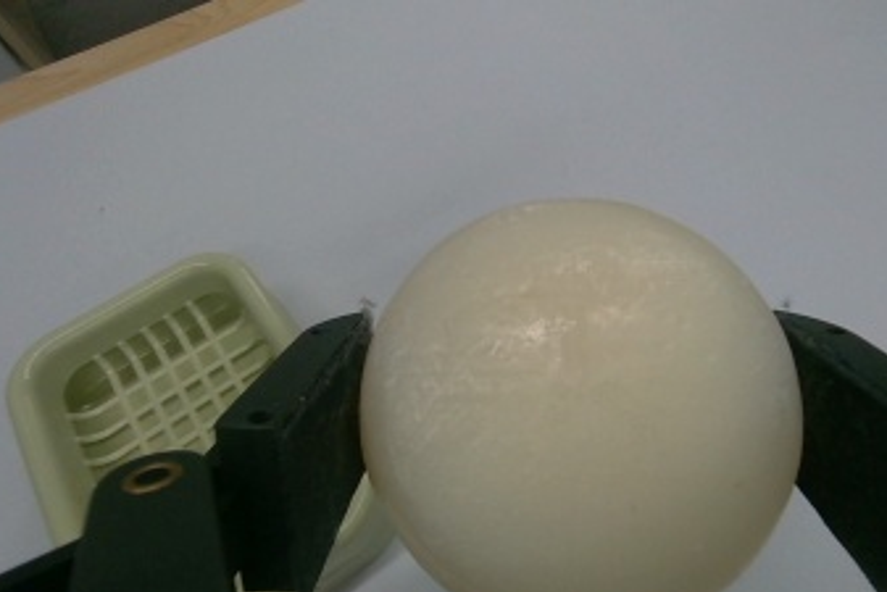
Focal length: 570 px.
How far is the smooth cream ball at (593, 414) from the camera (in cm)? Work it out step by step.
Real size ≈ 6.1 cm
Edge pixels: (361, 414), (798, 414)
Size in pixels = 798 - 361 = 437 px
Depth = focal length × real size / size in pixels = 570 × 6.1 / 437 = 8.0 cm
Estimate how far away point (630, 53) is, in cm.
30.3
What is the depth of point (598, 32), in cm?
31.2
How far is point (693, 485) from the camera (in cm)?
7.1
